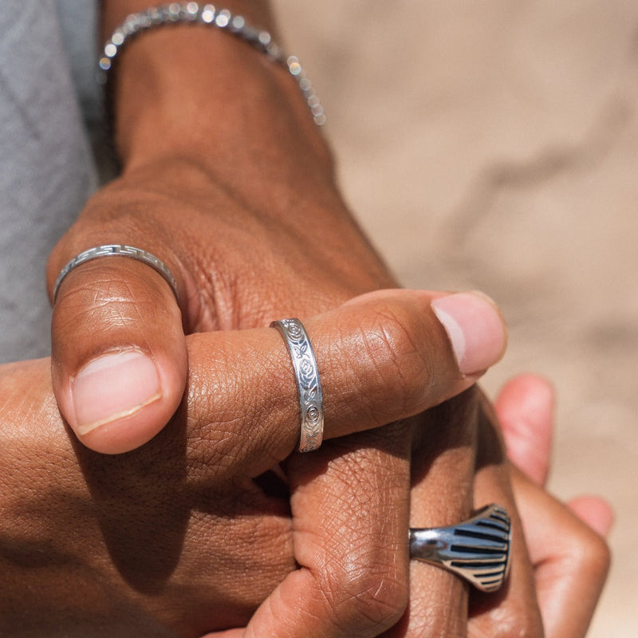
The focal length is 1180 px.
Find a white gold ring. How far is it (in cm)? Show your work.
Position in the image: (304, 383)
Edge pixels: (293, 319), (317, 448)
Size in the image = √((317 − 293)² + (448 − 319)²) = 131 px
True size ≈ 2.0 cm
Distance from the camera = focal length × true size ÷ size in the image = 1180 × 2.0 ÷ 131 = 18.0 cm
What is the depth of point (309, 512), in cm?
18.9
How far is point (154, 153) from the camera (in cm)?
23.2
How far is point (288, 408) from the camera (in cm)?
17.9
